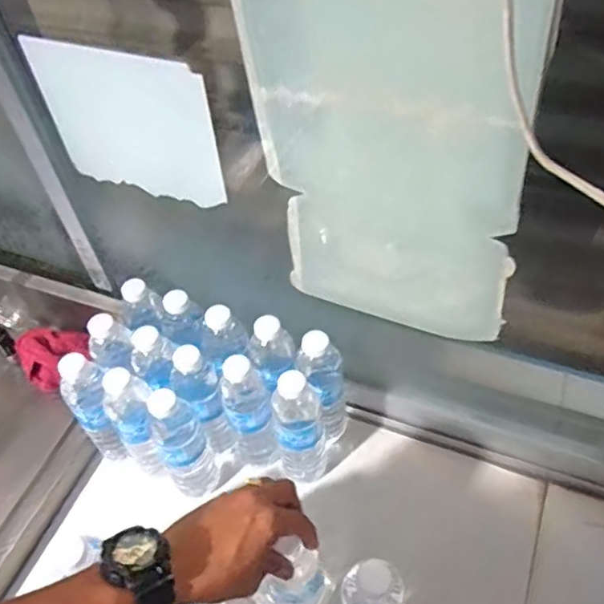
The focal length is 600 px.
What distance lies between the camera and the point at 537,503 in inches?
29.34

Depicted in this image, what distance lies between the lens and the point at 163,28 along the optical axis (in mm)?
826

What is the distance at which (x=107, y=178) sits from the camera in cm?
69.5

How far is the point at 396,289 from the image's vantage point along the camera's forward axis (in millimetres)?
635

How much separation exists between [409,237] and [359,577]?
0.312 meters

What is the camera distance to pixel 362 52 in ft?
1.524

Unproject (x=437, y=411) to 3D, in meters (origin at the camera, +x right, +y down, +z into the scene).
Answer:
(0.182, 0.146, 0.803)

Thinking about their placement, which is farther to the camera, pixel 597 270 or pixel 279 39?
pixel 597 270

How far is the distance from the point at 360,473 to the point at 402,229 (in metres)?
0.361

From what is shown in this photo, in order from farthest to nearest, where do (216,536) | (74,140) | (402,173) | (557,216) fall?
(557,216) > (74,140) > (402,173) > (216,536)

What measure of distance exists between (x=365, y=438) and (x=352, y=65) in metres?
0.511

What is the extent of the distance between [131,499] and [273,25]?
66.0cm

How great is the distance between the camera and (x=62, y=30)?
31.44 inches

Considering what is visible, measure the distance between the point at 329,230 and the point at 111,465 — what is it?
0.477 m

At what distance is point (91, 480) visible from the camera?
0.814 m

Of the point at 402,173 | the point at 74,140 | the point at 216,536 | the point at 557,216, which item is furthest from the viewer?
the point at 557,216

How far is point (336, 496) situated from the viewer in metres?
0.760

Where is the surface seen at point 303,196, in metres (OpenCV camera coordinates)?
(0.002, -0.103, 0.590)

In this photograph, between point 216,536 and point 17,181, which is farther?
point 17,181

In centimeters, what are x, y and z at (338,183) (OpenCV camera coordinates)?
(3.3, -11.0, 56.1)

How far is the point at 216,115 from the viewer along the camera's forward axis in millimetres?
878

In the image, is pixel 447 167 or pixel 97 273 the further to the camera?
pixel 97 273

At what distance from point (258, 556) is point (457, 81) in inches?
15.52
